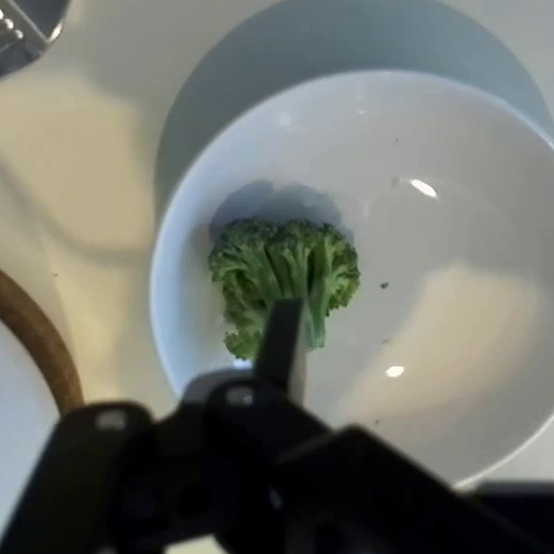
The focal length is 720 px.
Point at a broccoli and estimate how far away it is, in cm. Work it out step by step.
Location: (275, 261)
Edge pixels: (221, 292), (358, 270)
Size in pixels = √((358 − 221)² + (292 − 270)²) = 139 px
True size ≈ 6.0 cm
Distance = focal length × true size ÷ size in pixels = 720 × 6.0 ÷ 139 = 31.1 cm
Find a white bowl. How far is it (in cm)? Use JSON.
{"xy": [389, 154], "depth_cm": 31.2}
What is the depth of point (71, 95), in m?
0.29
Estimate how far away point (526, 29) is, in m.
0.31
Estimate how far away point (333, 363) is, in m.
0.33
